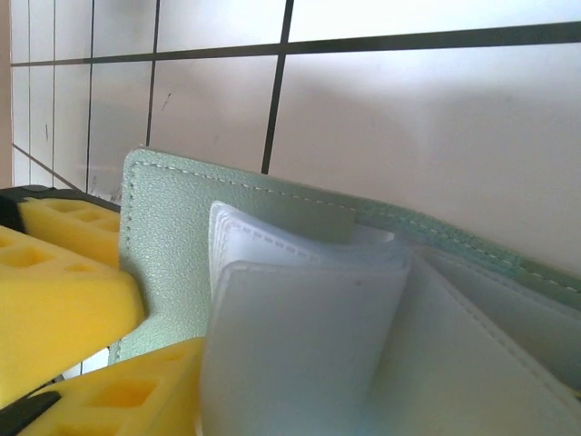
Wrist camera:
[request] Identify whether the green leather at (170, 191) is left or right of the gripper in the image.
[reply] left
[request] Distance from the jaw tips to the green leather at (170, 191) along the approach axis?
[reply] about 2.0 centimetres
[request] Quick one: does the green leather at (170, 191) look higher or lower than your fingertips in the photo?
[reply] higher
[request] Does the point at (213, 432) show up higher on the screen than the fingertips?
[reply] no
